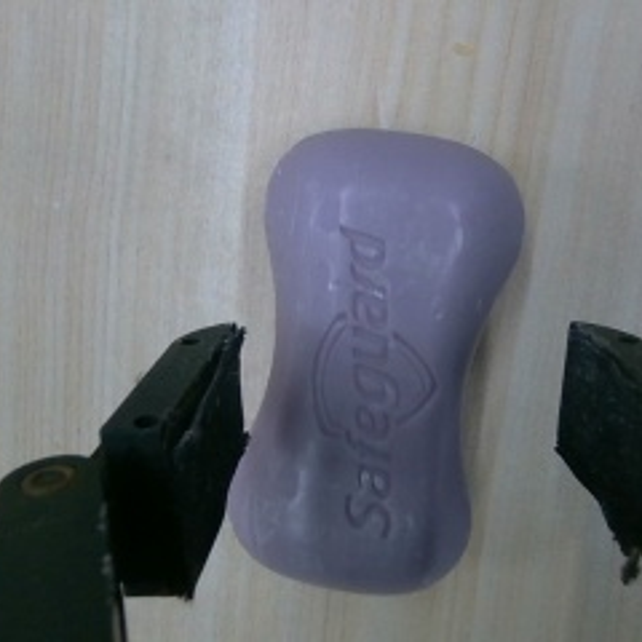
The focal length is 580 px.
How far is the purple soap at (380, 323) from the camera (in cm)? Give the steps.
Real size ≈ 9.0 cm
Opposite edges: (348, 590), (404, 136)
Size in the image = √((404 − 348)² + (590 − 136)²) = 457 px
Distance = focal length × real size ÷ size in the image = 580 × 9.0 ÷ 457 = 11.4 cm
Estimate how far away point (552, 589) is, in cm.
14.2
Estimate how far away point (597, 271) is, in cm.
13.3
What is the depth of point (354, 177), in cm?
11.2
